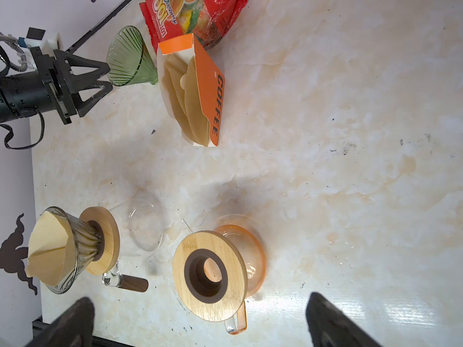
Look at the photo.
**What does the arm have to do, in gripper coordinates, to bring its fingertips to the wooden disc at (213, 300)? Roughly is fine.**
Right: 0.02 m, down: 0.14 m and forward: 0.11 m.

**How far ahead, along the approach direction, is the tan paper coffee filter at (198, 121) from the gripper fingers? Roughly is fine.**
0.26 m.

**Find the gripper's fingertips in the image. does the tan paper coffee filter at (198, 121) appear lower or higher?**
Higher.

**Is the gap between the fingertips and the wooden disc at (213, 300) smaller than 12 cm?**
No.

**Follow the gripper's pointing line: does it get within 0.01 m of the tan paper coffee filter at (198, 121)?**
No.

